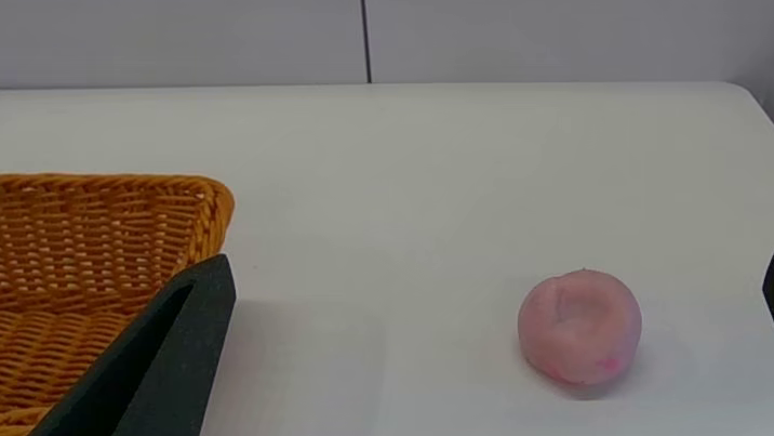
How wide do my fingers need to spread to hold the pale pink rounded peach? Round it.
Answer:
6 cm.
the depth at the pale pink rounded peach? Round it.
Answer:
34 cm.
